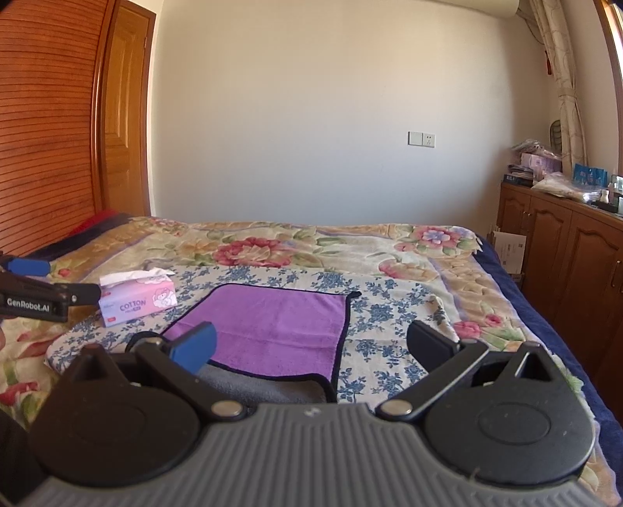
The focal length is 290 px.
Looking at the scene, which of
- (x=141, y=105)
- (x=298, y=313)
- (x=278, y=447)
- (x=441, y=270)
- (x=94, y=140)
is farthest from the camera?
(x=141, y=105)

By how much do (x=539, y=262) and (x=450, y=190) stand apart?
2.401 ft

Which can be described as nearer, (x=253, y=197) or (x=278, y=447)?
(x=278, y=447)

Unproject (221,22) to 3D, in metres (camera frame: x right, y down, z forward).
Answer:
(-0.637, -1.620, 1.441)

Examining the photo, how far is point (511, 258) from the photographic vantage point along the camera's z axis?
133.1 cm

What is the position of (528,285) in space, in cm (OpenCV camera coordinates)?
(114.2, 15.9, 121.1)

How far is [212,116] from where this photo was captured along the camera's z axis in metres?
1.691

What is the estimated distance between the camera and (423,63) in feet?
4.589

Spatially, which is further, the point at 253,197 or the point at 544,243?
the point at 253,197

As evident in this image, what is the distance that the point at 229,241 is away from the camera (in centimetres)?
97.2

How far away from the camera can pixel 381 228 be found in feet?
3.405

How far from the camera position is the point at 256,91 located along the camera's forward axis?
1607 millimetres

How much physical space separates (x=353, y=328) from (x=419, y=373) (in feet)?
0.466

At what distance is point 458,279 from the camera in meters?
0.685

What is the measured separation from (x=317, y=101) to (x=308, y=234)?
103.6cm

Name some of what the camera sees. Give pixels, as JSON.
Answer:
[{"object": "slatted headboard", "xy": [47, 117]}]

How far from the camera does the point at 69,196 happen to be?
2.526 feet

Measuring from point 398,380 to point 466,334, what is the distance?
21.1 cm
